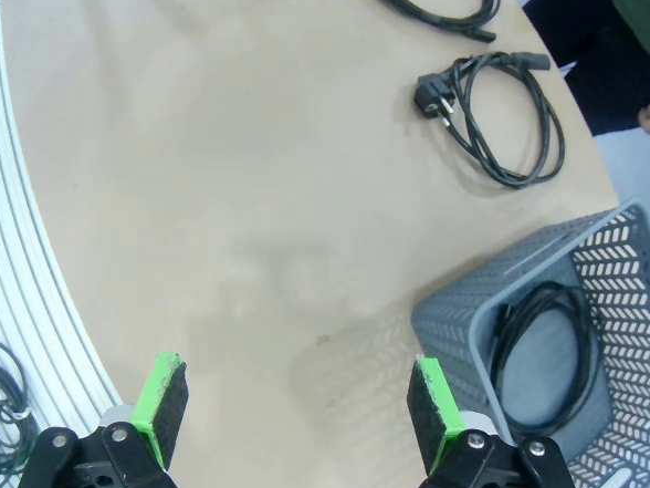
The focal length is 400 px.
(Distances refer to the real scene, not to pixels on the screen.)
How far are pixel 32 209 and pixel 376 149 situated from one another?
452 millimetres

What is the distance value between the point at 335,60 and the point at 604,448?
0.537m

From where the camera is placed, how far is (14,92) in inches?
12.22

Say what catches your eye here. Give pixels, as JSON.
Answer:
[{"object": "baskets", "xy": [463, 301]}]

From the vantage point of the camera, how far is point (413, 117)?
14.73 inches

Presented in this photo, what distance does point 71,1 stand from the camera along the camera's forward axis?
0.325 meters

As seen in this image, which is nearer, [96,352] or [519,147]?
[96,352]

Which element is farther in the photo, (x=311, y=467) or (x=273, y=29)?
(x=273, y=29)

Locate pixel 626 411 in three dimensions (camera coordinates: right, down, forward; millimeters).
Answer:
(372, 204, 366)

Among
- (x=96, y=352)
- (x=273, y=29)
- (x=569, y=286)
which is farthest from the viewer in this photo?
(x=569, y=286)

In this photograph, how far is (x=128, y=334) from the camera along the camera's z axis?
31.8 centimetres

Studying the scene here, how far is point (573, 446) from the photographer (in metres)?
0.377

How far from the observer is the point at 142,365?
0.317 m

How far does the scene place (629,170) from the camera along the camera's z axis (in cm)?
146.2

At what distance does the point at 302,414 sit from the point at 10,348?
42.3cm

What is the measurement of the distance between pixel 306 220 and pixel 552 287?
0.855ft

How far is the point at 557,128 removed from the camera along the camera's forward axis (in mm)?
402

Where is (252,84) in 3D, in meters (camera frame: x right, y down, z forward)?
(-0.068, -0.148, 0.351)
